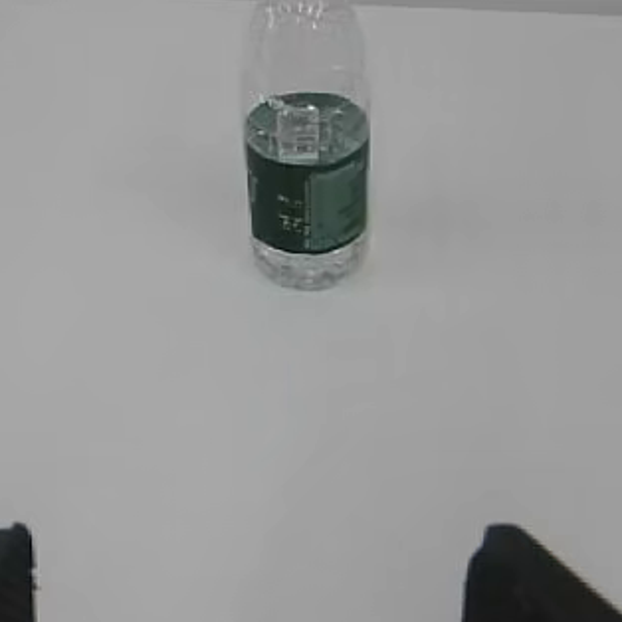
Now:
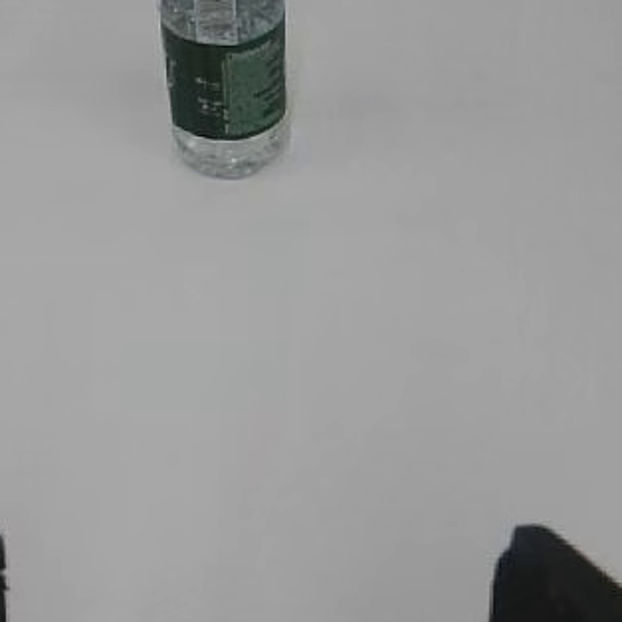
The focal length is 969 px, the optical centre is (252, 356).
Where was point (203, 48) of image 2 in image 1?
[286, 168]
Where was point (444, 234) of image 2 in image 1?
[530, 356]
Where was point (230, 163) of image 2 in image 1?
[309, 275]
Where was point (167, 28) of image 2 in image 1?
[250, 147]
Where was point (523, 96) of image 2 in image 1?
[611, 208]
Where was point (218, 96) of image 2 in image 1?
[300, 213]
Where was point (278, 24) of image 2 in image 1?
[362, 145]
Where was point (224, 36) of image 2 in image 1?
[307, 155]
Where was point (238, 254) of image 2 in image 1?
[316, 372]
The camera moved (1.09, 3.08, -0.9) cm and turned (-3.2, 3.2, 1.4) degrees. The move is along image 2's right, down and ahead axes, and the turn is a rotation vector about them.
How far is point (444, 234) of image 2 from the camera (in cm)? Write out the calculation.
In image 1: (530, 356)
Lens distortion: small
Without the rotation = (530, 356) rotated by (3.2, -3.2, -1.4) degrees = (472, 296)
Disparity in y = 296 − 234 = 62 px
Pixels from centre = 296 − 356 = -60 px
Depth = (focal length × move down − pixels from centre × move ahead) ÷ disparity = (969 × 3.08 − (-60) × (-0.9)) ÷ 62 = (2984.52 − 54) ÷ 62 = 2930.52 ÷ 62 = 47.3 cm
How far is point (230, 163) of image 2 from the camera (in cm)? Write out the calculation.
In image 1: (309, 275)
Lens distortion: small
Without the rotation = (309, 275) rotated by (3.2, -3.2, -1.4) degrees = (252, 220)
Disparity in y = 220 − 163 = 57 px
Pixels from centre = 220 − 356 = -136 px
Depth = (focal length × move down − pixels from centre × move ahead) ÷ disparity = (969 × 3.08 − (-136) × (-0.9)) ÷ 57 = (2984.52 − 122.4) ÷ 57 = 2862.12 ÷ 57 = 50.2 cm
